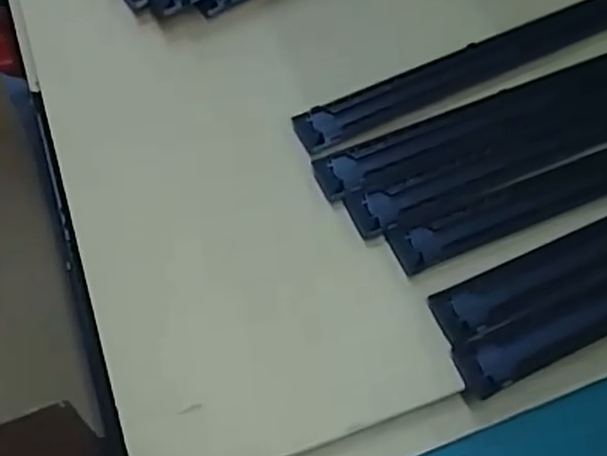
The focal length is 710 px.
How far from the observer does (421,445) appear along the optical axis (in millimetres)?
317

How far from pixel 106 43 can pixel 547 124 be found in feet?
0.84

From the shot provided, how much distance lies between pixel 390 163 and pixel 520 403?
0.13 meters

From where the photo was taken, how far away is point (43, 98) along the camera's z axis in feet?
1.31

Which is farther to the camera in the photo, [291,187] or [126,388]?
[291,187]

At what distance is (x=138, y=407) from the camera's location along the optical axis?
0.31 metres

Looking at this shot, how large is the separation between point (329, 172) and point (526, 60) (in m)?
0.14

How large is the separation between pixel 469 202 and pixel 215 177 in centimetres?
13.2

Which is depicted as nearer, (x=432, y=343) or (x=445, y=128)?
(x=432, y=343)

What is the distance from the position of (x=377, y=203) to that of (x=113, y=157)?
0.14 metres

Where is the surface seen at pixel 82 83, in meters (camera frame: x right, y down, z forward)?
(-0.122, -0.080, 0.402)

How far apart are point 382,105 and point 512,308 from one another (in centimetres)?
13.2

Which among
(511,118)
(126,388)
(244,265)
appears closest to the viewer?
(126,388)

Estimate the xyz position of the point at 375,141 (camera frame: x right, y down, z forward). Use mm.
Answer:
(38, -45, 374)

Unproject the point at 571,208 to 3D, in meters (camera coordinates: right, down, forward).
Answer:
(0.138, -0.010, 0.359)

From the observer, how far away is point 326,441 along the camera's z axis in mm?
307

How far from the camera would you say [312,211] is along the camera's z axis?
0.36 meters

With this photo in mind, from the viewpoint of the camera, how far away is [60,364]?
846mm

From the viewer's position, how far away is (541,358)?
0.32 m

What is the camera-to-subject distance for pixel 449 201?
0.36m

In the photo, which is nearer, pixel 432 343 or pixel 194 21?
pixel 432 343

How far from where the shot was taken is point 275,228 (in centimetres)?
35.3

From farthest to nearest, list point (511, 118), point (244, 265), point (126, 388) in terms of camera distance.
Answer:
point (511, 118), point (244, 265), point (126, 388)
